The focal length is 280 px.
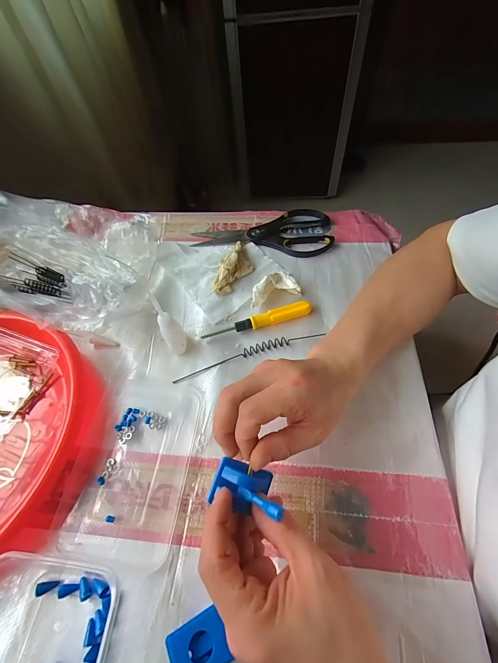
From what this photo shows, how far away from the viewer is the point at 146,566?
251 millimetres

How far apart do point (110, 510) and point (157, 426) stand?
3.34 inches

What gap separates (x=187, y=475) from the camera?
0.941ft

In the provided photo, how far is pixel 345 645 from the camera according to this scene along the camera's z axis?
0.16 m

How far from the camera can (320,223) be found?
0.46m

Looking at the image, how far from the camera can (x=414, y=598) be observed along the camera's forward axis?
0.23 m

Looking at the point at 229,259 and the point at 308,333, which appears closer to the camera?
the point at 308,333

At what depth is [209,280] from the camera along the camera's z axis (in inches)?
16.48

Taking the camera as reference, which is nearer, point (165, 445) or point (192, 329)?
point (165, 445)

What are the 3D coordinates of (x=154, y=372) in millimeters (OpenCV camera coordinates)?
(-116, 50, 350)

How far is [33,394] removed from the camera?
1.116 feet

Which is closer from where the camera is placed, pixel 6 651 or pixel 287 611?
pixel 287 611

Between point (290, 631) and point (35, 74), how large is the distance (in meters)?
1.19

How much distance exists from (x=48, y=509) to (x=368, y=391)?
34.5 centimetres

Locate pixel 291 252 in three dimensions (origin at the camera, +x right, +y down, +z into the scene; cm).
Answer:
(6.4, -12.0, 43.2)

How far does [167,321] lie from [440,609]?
0.35m

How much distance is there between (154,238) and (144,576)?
1.433 ft

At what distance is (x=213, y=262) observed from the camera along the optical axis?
0.43 metres

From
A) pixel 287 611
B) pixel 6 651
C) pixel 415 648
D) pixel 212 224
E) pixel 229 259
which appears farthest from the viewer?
pixel 212 224

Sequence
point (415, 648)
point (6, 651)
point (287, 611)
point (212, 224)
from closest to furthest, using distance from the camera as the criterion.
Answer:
point (287, 611)
point (415, 648)
point (6, 651)
point (212, 224)

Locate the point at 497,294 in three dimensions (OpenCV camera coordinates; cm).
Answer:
(25.6, -3.8, 29.3)

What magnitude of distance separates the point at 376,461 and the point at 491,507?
0.282 ft

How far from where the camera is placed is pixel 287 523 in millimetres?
195
